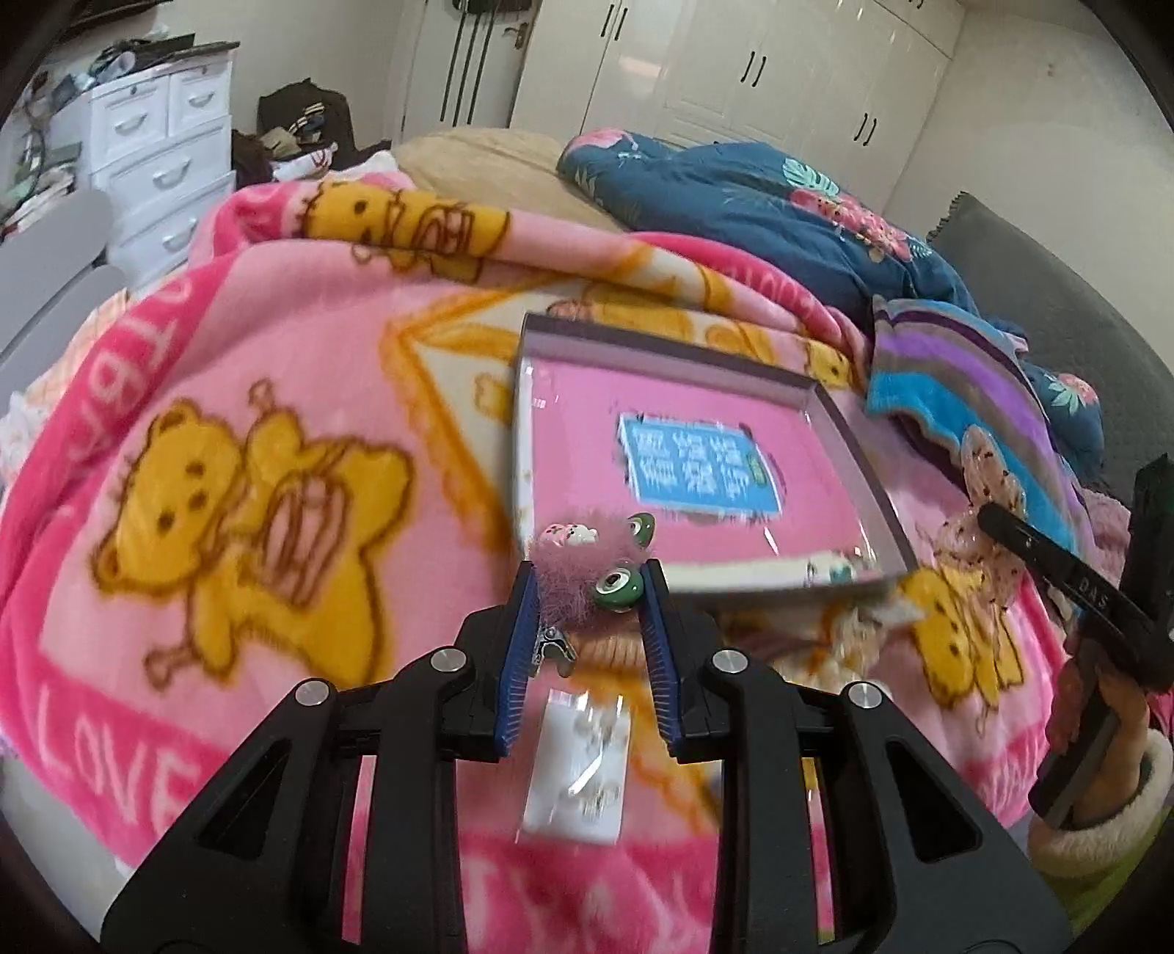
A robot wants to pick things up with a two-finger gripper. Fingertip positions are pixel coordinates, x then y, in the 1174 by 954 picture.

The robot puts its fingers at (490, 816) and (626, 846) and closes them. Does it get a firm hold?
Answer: Yes

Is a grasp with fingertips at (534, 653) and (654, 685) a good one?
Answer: No

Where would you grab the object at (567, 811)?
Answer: [[508, 750], [641, 779]]

